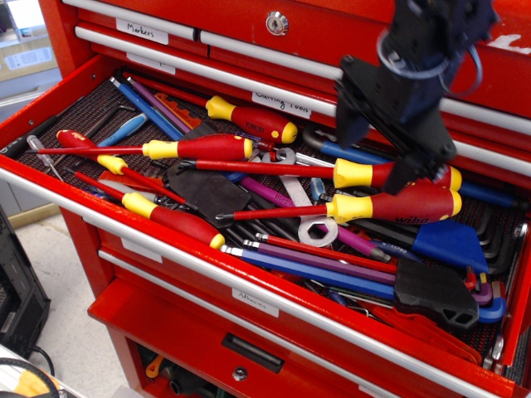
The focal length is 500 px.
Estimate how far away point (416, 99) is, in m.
0.303
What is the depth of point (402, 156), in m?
0.324
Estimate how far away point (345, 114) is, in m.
0.353
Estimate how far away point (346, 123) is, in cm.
36.2
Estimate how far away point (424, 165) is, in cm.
32.5
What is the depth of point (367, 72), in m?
0.336
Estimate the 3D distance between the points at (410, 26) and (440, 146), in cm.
7.8
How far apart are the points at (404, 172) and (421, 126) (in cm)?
3.3
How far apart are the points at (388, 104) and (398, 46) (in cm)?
4.2
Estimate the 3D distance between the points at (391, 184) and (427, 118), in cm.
5.6
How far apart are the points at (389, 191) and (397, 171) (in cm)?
2.8
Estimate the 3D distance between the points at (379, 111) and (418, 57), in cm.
5.5
